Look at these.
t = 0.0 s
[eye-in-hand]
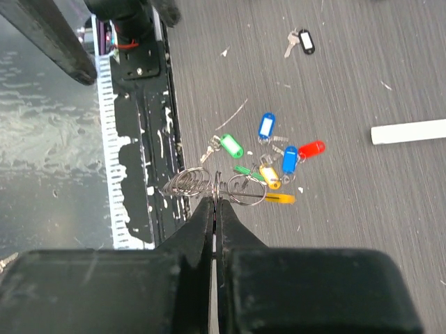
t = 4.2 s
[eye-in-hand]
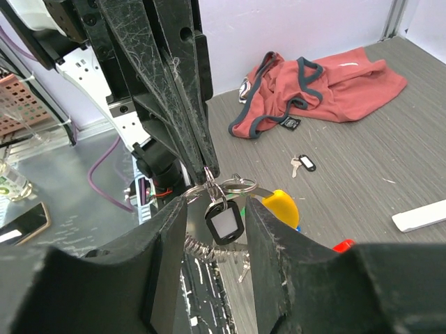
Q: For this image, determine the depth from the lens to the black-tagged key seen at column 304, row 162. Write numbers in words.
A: Sixty centimetres
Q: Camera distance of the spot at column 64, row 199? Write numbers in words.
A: Sixty-six centimetres
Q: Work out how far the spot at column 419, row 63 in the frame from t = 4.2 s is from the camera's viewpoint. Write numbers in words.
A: Seventy-one centimetres
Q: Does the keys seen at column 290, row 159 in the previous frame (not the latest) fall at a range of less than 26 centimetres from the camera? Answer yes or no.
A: No
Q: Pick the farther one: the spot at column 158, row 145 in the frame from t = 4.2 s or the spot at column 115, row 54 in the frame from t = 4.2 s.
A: The spot at column 158, row 145 in the frame from t = 4.2 s
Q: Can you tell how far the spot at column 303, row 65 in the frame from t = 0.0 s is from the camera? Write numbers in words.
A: Forty-nine centimetres
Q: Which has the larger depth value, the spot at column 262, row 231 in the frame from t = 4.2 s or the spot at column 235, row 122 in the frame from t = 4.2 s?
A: The spot at column 235, row 122 in the frame from t = 4.2 s
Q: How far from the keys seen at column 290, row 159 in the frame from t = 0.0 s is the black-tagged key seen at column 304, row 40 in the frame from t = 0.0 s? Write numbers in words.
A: Twenty-two centimetres
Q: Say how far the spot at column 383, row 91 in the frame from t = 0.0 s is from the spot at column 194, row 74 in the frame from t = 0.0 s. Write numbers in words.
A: Thirty-three centimetres
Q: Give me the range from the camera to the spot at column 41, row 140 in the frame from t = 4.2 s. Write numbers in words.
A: Eighty-two centimetres
